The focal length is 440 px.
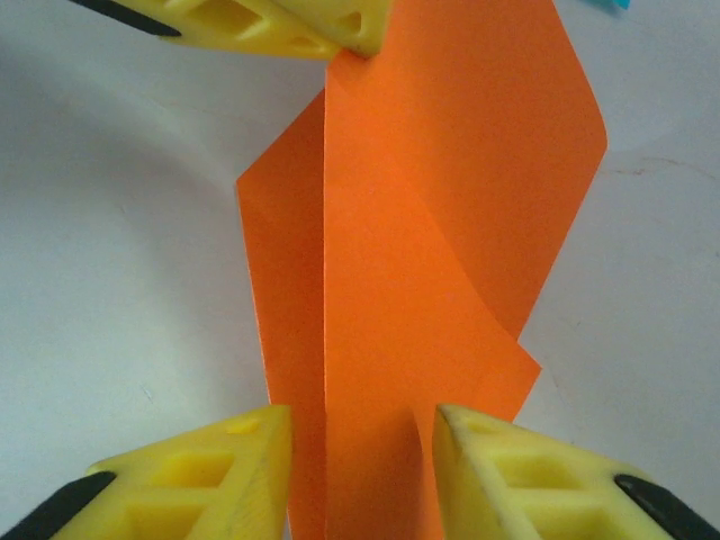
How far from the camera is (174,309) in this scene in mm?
117

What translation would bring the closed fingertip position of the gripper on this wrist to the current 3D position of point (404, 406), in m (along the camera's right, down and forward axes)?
(0.009, -0.003, 0.005)

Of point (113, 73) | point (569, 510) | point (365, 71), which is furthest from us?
point (113, 73)

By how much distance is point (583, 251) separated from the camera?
15.7cm

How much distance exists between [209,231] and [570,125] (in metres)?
0.121

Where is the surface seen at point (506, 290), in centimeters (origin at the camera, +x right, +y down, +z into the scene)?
(4.5, 0.6, 13.3)

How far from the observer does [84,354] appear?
0.108 meters

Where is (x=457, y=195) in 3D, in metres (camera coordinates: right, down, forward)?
(0.025, -0.019, 0.111)

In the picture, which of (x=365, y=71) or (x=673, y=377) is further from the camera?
(x=673, y=377)

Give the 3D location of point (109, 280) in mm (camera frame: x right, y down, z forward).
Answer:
(-65, 3, 115)

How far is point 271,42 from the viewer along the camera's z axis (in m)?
0.079

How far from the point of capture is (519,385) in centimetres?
13.2

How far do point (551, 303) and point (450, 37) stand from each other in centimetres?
9.0

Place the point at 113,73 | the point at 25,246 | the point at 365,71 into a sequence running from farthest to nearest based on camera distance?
the point at 113,73 > the point at 25,246 > the point at 365,71

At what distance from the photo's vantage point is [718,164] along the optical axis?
7.51 inches

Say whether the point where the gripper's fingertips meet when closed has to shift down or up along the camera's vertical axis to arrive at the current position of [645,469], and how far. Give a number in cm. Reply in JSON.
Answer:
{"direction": "down", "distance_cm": 2.8}

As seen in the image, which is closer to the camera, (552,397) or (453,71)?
(453,71)

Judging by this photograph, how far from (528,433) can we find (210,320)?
0.082 meters

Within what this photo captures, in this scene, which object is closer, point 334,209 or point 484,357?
point 334,209

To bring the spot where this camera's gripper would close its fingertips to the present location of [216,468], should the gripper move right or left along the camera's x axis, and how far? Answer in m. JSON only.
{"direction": "left", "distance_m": 0.025}

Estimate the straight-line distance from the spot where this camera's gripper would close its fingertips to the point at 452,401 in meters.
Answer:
0.028

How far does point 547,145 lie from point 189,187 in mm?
110

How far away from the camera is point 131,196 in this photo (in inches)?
4.86

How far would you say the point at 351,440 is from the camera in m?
0.092

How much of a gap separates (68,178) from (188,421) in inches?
2.93

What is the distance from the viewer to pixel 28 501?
97mm

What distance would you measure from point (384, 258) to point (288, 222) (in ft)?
0.139
